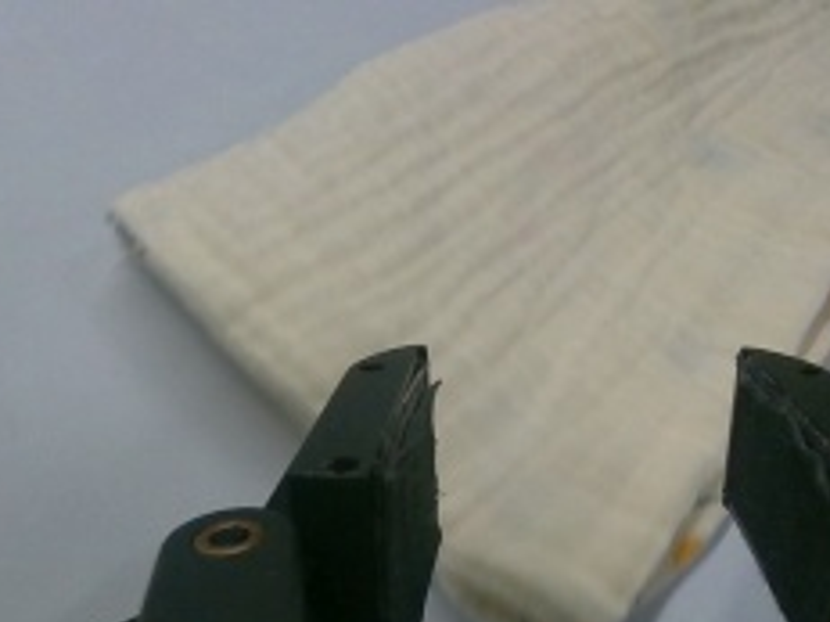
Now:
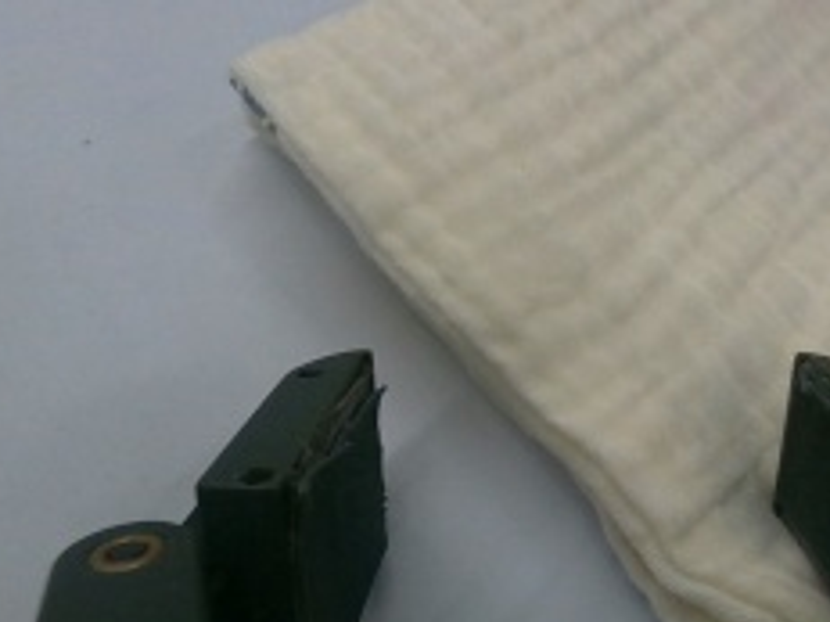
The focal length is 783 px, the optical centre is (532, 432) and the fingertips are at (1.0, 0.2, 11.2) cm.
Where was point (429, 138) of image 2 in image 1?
[264, 256]
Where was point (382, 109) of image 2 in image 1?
[227, 236]
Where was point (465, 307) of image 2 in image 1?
[292, 376]
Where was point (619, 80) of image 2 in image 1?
[409, 213]
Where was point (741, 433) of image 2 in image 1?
[504, 449]
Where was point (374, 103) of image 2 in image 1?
[221, 231]
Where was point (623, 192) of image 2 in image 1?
[412, 291]
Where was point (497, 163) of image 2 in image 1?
[316, 273]
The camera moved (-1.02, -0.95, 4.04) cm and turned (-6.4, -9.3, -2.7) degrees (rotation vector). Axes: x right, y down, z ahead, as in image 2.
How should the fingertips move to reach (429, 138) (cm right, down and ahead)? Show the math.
In image 1: (264, 256)
Lens distortion: small
With the camera's turn undone = (264, 256) rotated by (6.4, 9.3, 2.7) degrees = (404, 161)
Shift in x = 404 - 429 = -25 px
Pixels from centre = 404 - 532 = -128 px
Depth = (focal length × move right - pixels from centre × move ahead) / shift = (783 × (-1.02) - (-128) × 4.04) / (-25) = (-798.66 - (-517.12)) / (-25) = -281.54 / (-25) = 11.3 cm
Right of the camera = (x - centre x) × depth / focal length = (429 - 532) × 11.3 / 783 = -1.5 cm
Down from the camera = (y - centre y) × depth / focal length = (138 - 432) × 11.3 / 783 = -4.2 cm
From the fingertips = (right, down, depth) - fingertips = (-1.5, -4.2, 11.3) - (1.0, 0.2, 11.2) = (-2.5, -4.4, 0.1) cm
Would closing now pinch that exact spot? no
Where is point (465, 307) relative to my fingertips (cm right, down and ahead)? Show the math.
In image 1: (292, 376)
Lens distortion: small
With the camera's turn undone = (292, 376) rotated by (6.4, 9.3, 2.7) degrees = (428, 282)
Shift in x = 428 - 465 = -37 px
Pixels from centre = 428 - 532 = -104 px
Depth = (focal length × move right - pixels from centre × move ahead) / shift = (783 × (-1.02) - (-104) × 4.04) / (-37) = (-798.66 - (-420.16)) / (-37) = -378.5 / (-37) = 10.2 cm
Right of the camera = (x - centre x) × depth / focal length = (465 - 532) × 10.2 / 783 = -0.9 cm
Down from the camera = (y - centre y) × depth / focal length = (307 - 432) × 10.2 / 783 = -1.6 cm
From the fingertips = (right, down, depth) - fingertips = (-0.9, -1.6, 10.2) - (1.0, 0.2, 11.2) = (-1.9, -1.8, -1.0) cm
Would closing now pinch that exact spot? no
